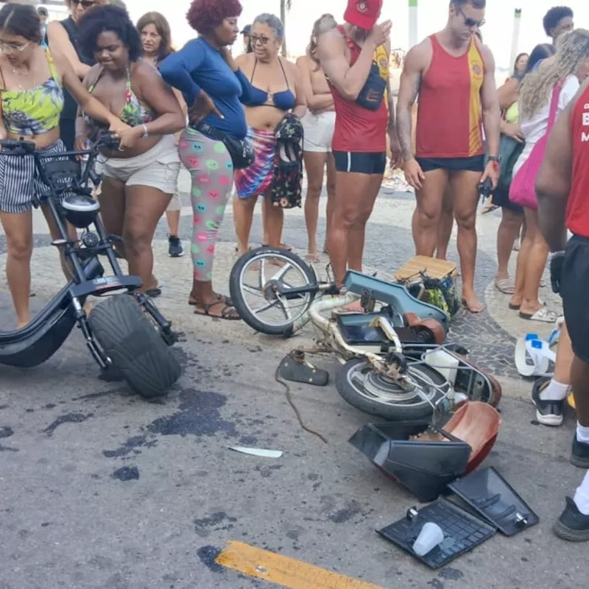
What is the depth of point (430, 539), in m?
2.764
